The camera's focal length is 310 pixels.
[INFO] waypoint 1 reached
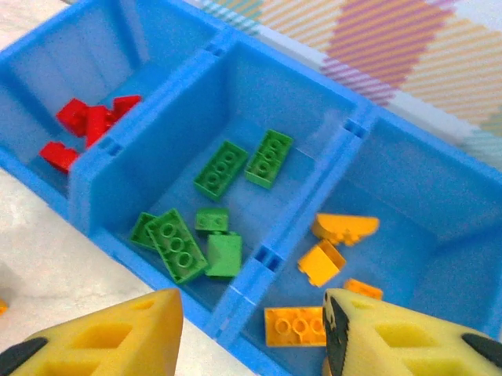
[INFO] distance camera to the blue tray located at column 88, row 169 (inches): 9.3
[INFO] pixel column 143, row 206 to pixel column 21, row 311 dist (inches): 5.9
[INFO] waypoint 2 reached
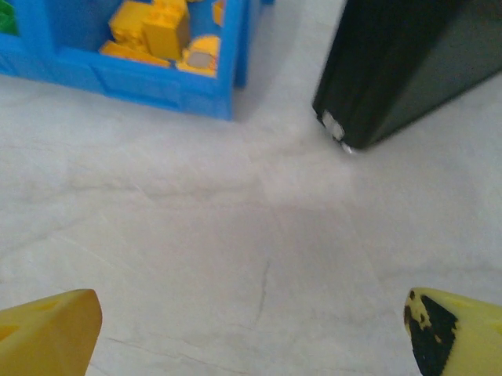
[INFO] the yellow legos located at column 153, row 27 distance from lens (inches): 11.0
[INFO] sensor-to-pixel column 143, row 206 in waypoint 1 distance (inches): 12.7
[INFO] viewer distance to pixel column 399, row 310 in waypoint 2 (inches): 8.3
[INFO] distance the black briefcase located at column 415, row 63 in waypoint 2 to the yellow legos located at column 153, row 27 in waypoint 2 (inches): 8.8
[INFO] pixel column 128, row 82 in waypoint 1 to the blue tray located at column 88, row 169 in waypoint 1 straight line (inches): 8.6
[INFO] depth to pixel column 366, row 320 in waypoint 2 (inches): 8.2
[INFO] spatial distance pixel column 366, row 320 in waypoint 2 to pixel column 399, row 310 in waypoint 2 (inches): 1.0
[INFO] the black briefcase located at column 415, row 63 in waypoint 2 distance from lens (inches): 6.7
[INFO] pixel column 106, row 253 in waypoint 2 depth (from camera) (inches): 8.8
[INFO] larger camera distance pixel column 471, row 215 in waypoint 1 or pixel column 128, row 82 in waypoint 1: pixel column 128, row 82 in waypoint 1
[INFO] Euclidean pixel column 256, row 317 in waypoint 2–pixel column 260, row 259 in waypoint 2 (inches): 1.5
